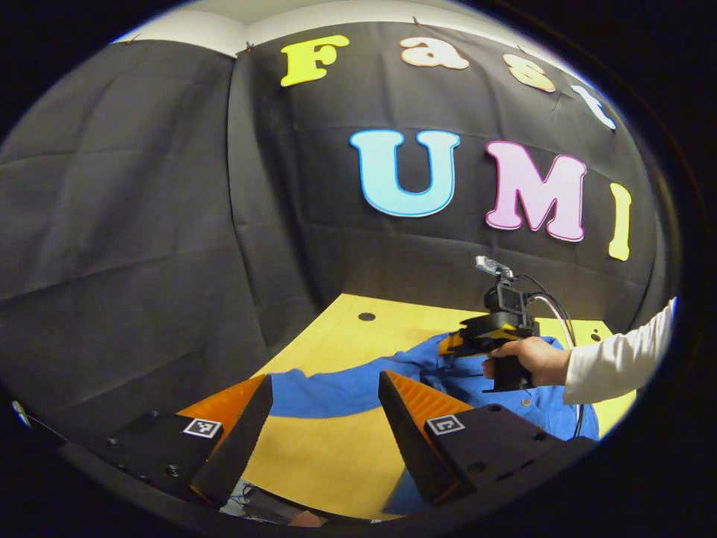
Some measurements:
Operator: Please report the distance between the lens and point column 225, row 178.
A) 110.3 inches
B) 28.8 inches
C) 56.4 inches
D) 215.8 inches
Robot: B
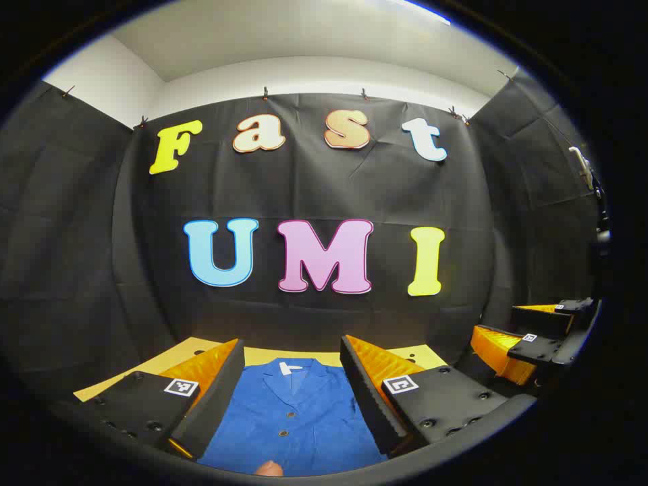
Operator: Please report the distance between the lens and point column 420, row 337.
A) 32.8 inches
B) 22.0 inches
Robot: A
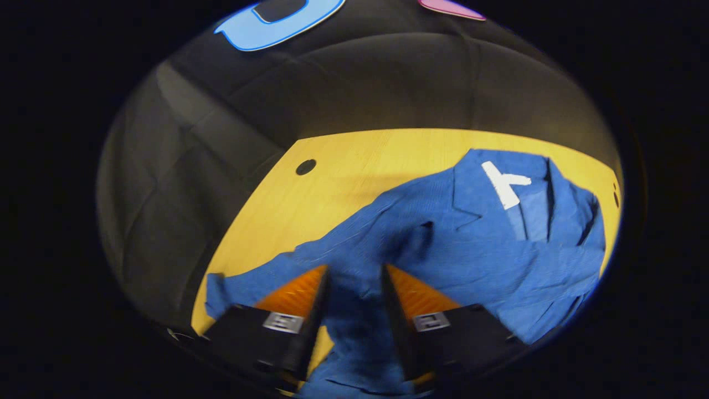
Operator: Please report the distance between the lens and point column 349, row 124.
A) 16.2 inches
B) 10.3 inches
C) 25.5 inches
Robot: A
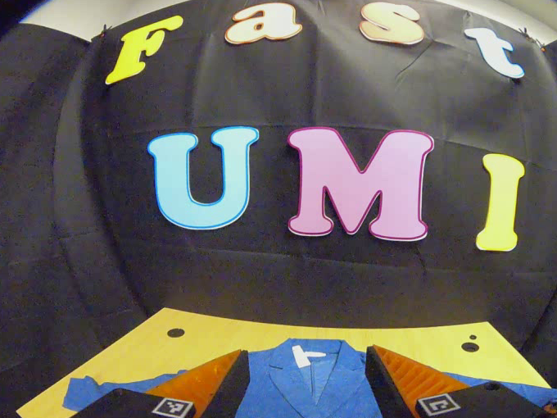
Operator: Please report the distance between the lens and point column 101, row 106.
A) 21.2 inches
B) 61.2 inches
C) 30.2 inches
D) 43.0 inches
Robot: C
